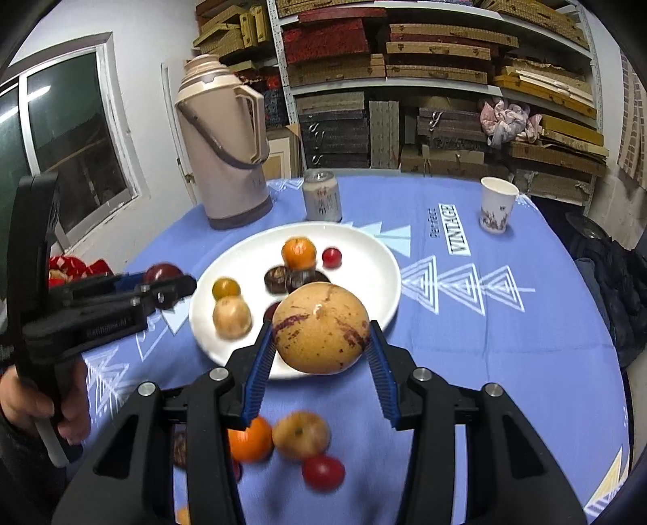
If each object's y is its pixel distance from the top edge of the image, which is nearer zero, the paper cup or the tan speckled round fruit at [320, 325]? the paper cup
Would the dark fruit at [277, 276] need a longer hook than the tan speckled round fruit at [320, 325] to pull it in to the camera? yes
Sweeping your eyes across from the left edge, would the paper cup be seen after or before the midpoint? after
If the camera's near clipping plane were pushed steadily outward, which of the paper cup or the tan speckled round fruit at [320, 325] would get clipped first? the tan speckled round fruit
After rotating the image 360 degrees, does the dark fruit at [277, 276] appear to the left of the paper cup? yes
